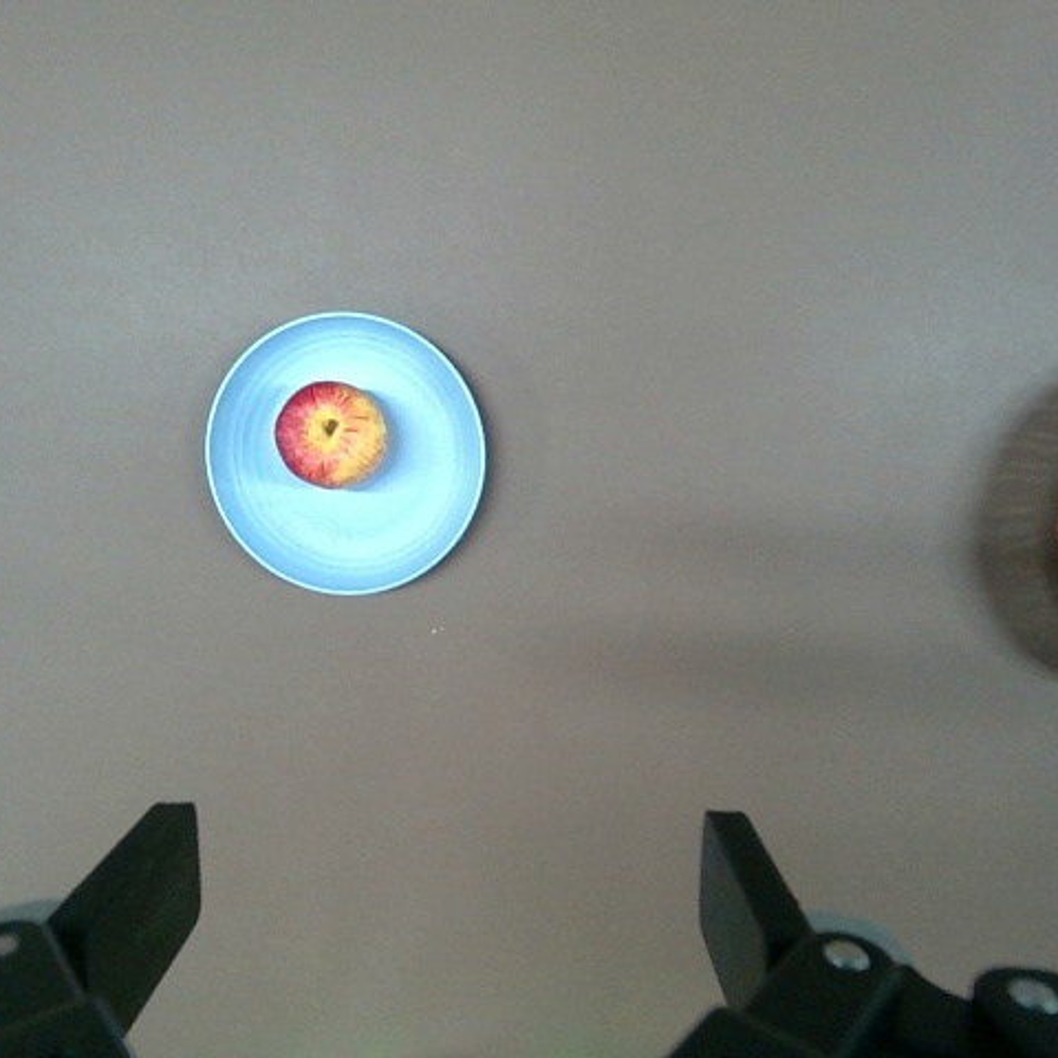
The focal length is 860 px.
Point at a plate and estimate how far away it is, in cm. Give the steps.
Position in the image: (369, 538)
Endpoints: (344, 314), (344, 594)
Size in pixels = 594 - 314 = 280 px
Physical size ~ 19.8 cm
Depth = focal length * physical size / size in pixels = 860 * 19.8 / 280 = 60.8 cm
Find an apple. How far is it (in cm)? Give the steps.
Position in the image: (329, 430)
Endpoints: (283, 410), (382, 460)
Size in pixels = sqrt((382 - 283)**2 + (460 - 410)**2) = 111 px
Physical size ~ 7.2 cm
Depth = focal length * physical size / size in pixels = 860 * 7.2 / 111 = 55.8 cm
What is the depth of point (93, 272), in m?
0.615
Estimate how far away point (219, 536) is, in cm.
63.8
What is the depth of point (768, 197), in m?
0.591
